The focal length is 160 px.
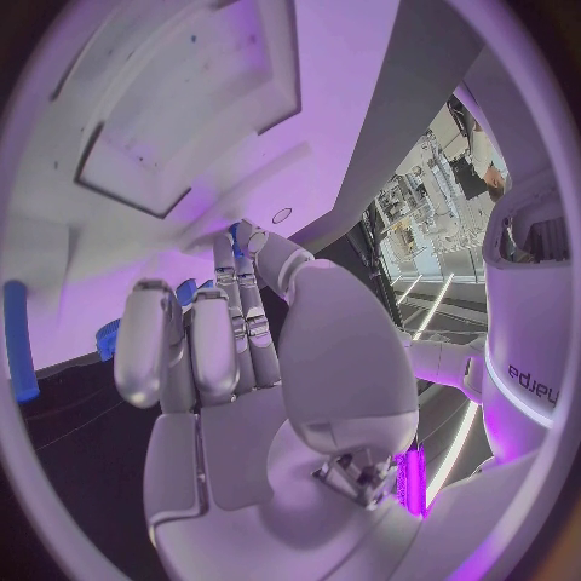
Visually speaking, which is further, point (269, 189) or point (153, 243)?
point (269, 189)

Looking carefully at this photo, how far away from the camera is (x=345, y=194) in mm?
223

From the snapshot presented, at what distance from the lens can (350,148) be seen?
118 millimetres

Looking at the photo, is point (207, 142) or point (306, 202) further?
point (306, 202)

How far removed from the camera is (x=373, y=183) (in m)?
0.238

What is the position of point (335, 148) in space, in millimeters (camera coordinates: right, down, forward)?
(41, -91, 109)

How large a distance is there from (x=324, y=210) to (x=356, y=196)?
0.264 ft

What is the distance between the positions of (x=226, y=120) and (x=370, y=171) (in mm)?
224

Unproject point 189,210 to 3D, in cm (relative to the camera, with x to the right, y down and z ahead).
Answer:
(-5.7, -3.9, 8.4)

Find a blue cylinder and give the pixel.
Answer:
[18,339]

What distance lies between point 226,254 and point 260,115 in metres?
0.094

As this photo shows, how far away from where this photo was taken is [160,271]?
11.7 cm

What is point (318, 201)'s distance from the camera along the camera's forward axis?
19.2 centimetres

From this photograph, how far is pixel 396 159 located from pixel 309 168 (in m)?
0.190

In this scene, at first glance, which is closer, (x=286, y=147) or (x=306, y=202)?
(x=286, y=147)

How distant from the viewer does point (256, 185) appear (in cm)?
10.1

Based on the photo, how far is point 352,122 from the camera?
8.9 cm

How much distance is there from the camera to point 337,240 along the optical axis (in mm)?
673
